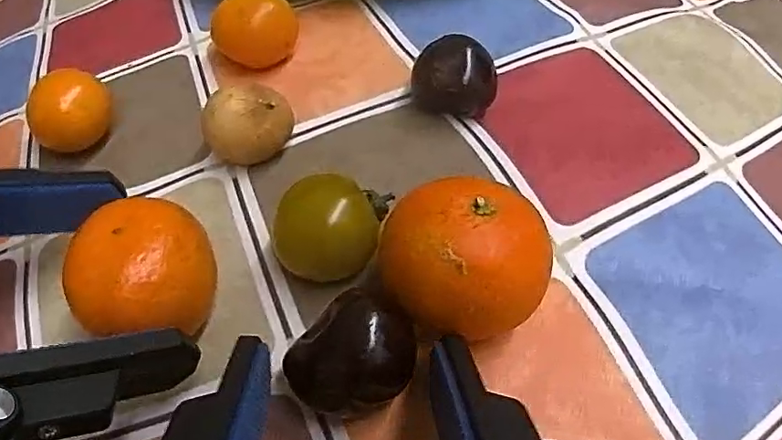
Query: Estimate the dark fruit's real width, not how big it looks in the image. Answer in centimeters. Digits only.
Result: 3.0
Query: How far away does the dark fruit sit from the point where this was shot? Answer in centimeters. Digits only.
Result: 11.3
